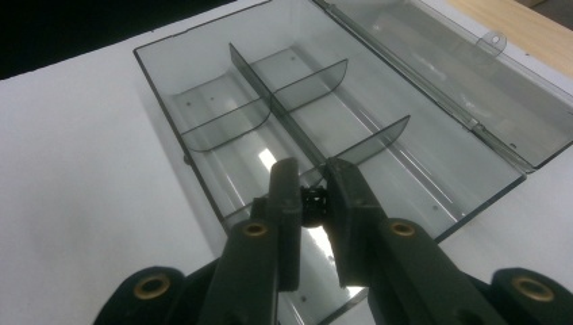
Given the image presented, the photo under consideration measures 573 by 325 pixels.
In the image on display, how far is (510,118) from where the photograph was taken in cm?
20.0

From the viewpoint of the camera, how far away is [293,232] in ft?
0.237

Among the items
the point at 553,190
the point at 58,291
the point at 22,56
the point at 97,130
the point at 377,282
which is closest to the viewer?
the point at 377,282

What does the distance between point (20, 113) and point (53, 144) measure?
4.6 cm

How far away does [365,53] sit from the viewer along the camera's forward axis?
0.185 metres

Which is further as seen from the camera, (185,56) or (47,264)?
(185,56)

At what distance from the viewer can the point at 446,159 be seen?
0.184m

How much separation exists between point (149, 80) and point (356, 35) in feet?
0.416

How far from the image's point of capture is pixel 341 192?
8.0 cm

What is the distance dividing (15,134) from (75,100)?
0.142 ft

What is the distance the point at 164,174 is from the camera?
0.185 m

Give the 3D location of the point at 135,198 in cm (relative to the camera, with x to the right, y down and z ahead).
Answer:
(-9.0, 2.2, 17.6)

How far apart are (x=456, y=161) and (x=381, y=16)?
154 millimetres

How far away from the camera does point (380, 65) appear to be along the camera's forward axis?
0.179 meters

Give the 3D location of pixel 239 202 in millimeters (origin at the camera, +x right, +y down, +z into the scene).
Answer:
(-27, 24, 173)

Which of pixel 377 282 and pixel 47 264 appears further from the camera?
pixel 47 264

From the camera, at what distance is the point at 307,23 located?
0.228 meters
